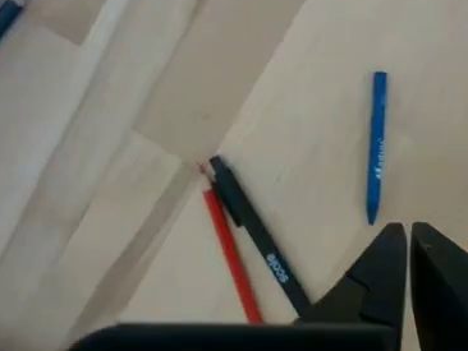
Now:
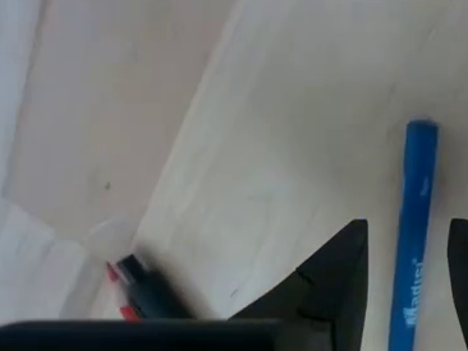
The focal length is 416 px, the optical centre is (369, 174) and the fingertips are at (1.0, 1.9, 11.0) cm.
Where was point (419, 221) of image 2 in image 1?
[380, 119]
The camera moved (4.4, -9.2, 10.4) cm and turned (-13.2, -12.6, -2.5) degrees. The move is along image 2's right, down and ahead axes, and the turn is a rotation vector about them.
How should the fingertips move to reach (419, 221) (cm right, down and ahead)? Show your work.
In image 1: (380, 119)
Lens distortion: small
Corrected for the turn = (380, 119) rotated by (13.2, 12.6, 2.5) degrees = (483, 15)
Shift in y = 15 - 221 = -206 px
Pixels from centre = 15 - 174 = -159 px
Depth = (focal length × move down - pixels from centre × move ahead) / shift = (416 × (-9.2) - (-159) × 10.4) / (-206) = (-3827.2 - (-1653.6)) / (-206) = -2173.6 / (-206) = 10.6 cm
Right of the camera = (x - centre x) × depth / focal length = (419 - 369) × 10.6 / 416 = 1.3 cm
Down from the camera = (y - centre y) × depth / focal length = (221 - 174) × 10.6 / 416 = 1.2 cm
From the fingertips = (right, down, depth) - fingertips = (1.3, 1.2, 10.6) - (1.0, 1.9, 11.0) = (0.3, -0.7, -0.4) cm
Between the fingers? yes
